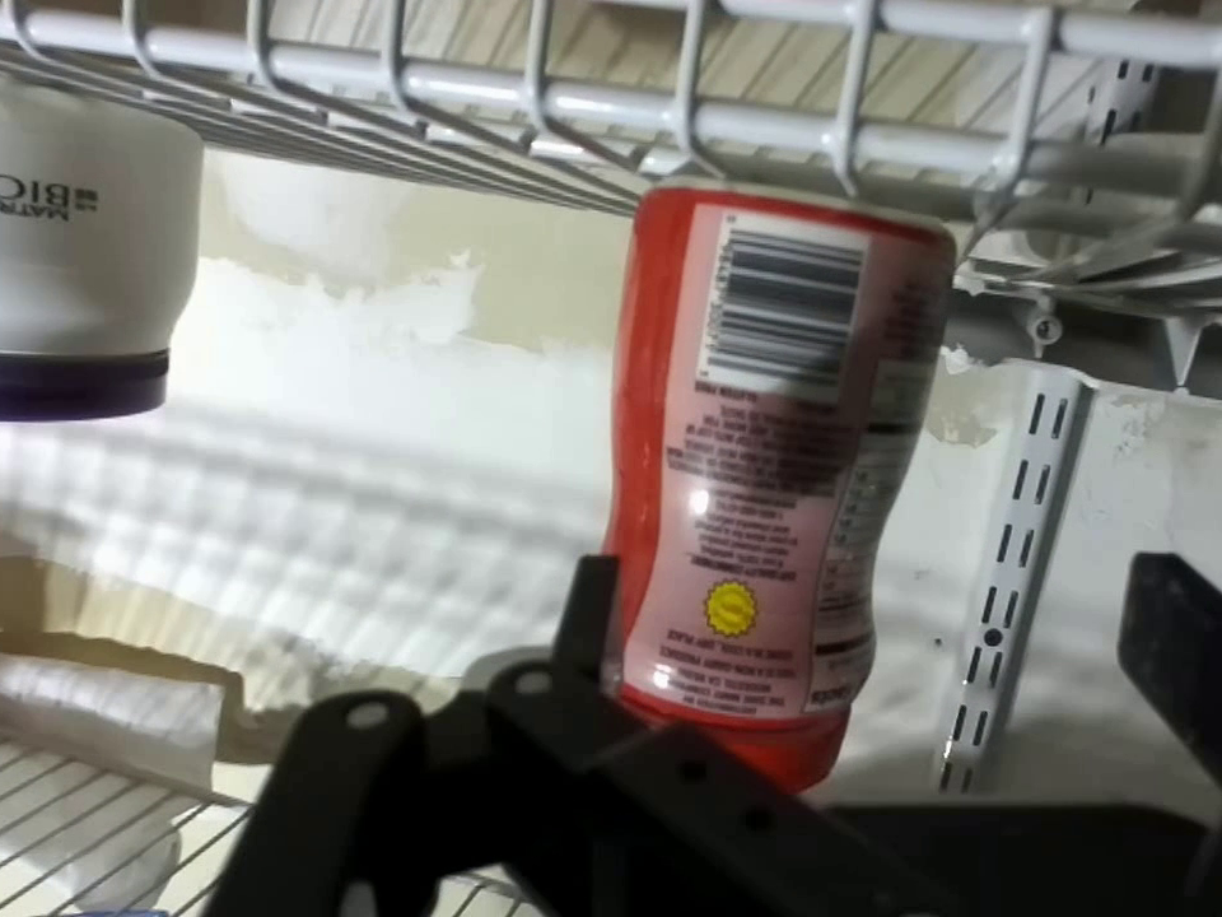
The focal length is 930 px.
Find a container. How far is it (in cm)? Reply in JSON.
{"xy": [760, 446], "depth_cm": 18.1}
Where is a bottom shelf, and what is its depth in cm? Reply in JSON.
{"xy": [746, 122], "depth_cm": 14.3}
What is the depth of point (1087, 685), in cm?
46.8
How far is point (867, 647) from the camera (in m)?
0.21
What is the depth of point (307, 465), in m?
0.56
